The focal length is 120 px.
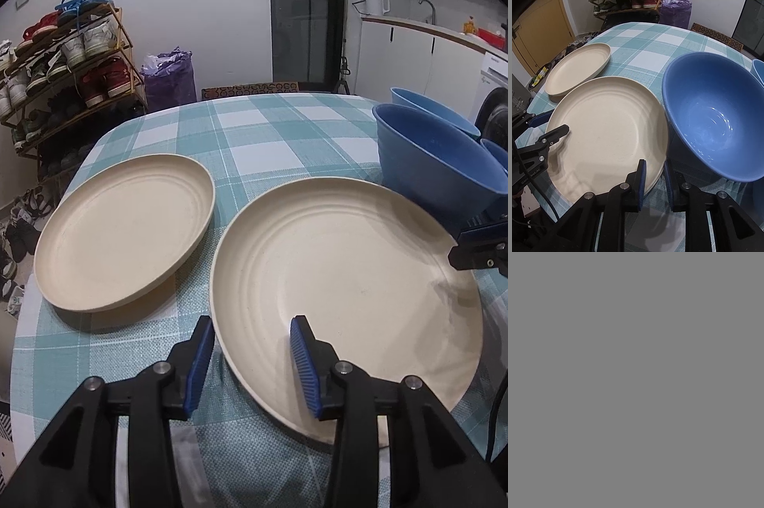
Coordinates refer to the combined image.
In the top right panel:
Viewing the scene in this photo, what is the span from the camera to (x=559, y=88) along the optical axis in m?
0.249

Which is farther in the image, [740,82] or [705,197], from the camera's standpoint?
[740,82]

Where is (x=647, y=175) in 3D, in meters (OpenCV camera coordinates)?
(0.010, 0.059, 0.133)

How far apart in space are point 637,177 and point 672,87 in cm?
9.5

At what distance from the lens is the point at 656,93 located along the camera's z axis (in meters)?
0.205

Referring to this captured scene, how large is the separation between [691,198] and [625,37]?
1.458 ft

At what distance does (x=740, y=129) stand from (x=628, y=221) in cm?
22.0

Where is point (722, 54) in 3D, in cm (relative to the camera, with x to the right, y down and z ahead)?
(25.2, -23.4, 25.3)

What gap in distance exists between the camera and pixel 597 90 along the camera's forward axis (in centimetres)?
19.5

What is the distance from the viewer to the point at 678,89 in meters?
0.134

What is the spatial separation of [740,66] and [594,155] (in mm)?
260

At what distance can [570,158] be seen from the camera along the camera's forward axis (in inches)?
6.44

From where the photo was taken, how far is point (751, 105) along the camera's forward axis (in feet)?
0.386

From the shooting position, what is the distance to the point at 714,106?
16.2 centimetres

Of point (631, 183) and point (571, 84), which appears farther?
point (571, 84)

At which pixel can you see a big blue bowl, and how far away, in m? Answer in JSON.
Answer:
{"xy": [720, 116], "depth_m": 0.157}

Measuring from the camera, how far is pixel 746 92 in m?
0.122

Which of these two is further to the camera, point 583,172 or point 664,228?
point 583,172
